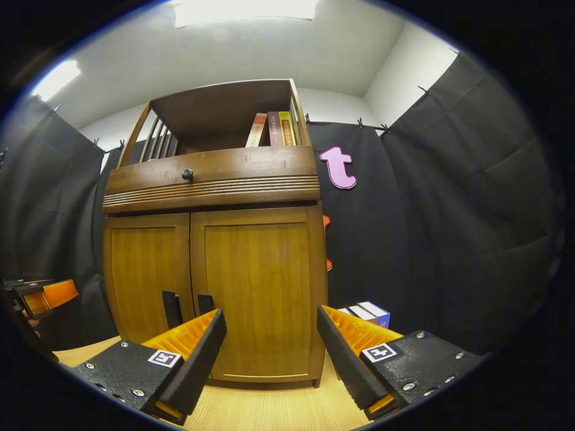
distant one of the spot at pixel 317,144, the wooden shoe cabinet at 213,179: the spot at pixel 317,144
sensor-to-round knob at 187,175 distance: 37.4 cm
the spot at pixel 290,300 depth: 35.7 cm
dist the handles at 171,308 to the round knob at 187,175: 33.4 cm
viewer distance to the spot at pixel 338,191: 95.8 cm
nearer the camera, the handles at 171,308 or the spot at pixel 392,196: the handles at 171,308
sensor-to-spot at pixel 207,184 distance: 39.4 cm
